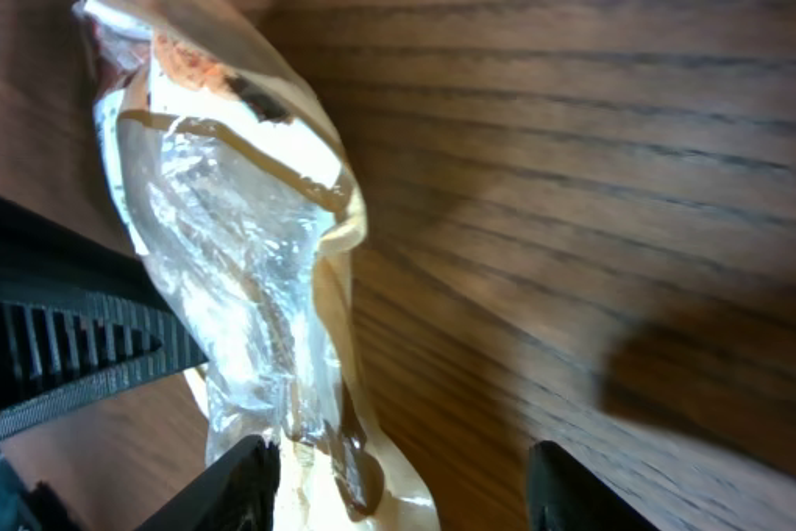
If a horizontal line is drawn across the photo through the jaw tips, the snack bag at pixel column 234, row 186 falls above it.
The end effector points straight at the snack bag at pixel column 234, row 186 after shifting 42 mm to the left and 42 mm up.
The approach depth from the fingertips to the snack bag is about 45 mm.
